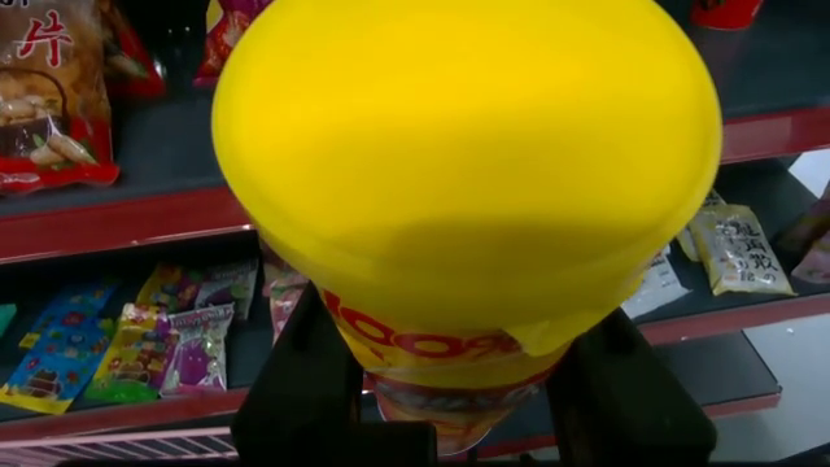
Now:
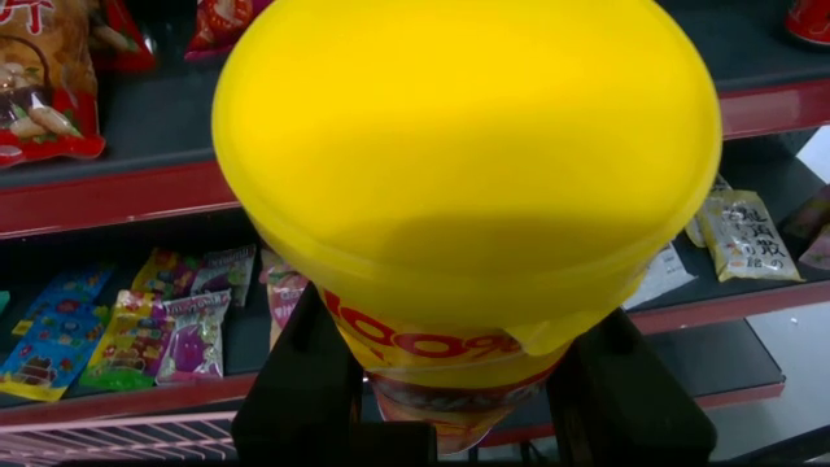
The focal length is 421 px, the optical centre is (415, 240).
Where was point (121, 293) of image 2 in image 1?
[126, 306]
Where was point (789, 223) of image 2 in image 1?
[781, 238]
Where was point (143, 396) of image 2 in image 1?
[147, 408]
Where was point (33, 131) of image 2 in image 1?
[51, 159]
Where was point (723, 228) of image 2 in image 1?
[716, 243]
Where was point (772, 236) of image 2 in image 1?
[765, 250]
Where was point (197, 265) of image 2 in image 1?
[201, 278]
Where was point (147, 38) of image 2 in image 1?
[157, 64]
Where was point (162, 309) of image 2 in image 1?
[167, 322]
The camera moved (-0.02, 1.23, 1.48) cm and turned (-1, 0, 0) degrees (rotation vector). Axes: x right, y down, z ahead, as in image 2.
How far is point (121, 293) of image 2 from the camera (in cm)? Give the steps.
Match in image 1: (126, 306)
Lens distortion: small
With the camera's turn undone = (126, 306) rotated by (1, 0, 0) degrees = (127, 298)
Disparity in x = 127 - 121 = 6 px, too small to triangulate
Estimated depth ~ 71.0 cm
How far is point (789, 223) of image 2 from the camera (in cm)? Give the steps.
Match in image 1: (781, 238)
Lens distortion: small
With the camera's turn undone = (781, 238) rotated by (1, 0, 0) degrees = (781, 231)
Disparity in x = 781 - 789 = -8 px, too small to triangulate
Estimated depth ~ 73.1 cm
